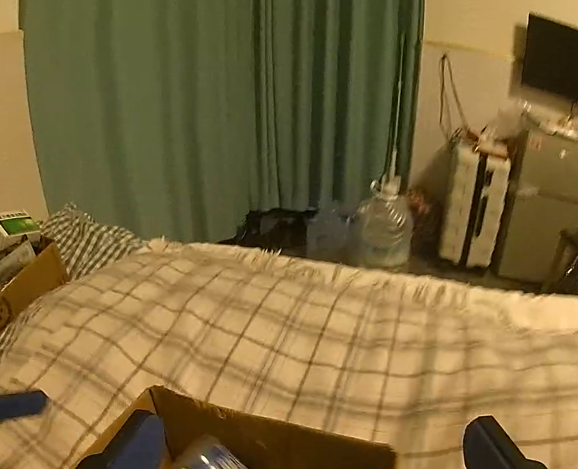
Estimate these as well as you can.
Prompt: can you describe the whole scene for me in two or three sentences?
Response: it's an indoor room with a bed covered in a plaid cloth, and an open cardboard box in the foreground. behind the bed there are long green curtains, a big clear plastic bottle and a pale upright suitcase. a dark screen is mounted on the wall at the upper right.

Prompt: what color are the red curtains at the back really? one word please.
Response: green

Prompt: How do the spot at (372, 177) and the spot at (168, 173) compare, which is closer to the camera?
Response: spot at (168, 173)

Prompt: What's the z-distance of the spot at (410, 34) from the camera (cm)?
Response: 191

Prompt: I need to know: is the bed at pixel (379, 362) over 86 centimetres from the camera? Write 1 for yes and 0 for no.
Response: 0

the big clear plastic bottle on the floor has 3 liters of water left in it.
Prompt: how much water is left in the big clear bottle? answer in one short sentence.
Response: it has 3 liters of water left.

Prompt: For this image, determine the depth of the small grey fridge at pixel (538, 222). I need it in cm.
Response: 165

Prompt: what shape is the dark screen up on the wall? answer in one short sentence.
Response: it looks rectangular, though part of it is cut off by the edge of the photo.

